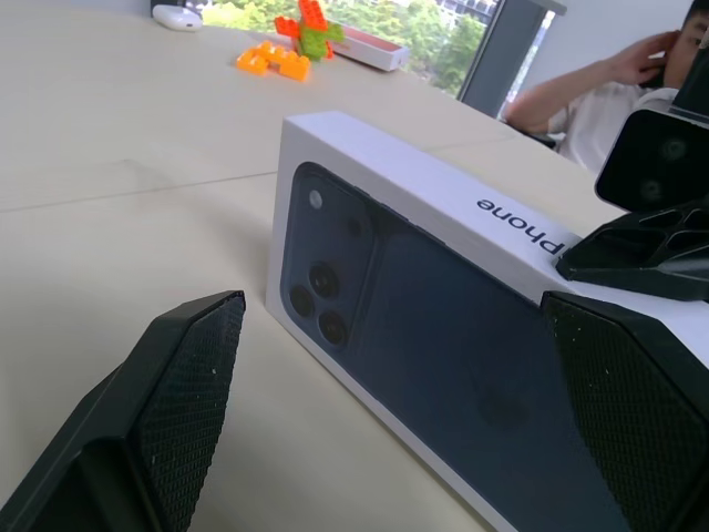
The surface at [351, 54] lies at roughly sixty-three centimetres from the camera.
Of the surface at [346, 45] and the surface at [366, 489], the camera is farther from the surface at [346, 45].
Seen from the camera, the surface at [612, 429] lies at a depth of seven centimetres.
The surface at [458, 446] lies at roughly fourteen centimetres from the camera.
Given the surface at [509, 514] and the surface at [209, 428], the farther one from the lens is the surface at [509, 514].
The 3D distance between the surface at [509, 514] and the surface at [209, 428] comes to eleven centimetres.
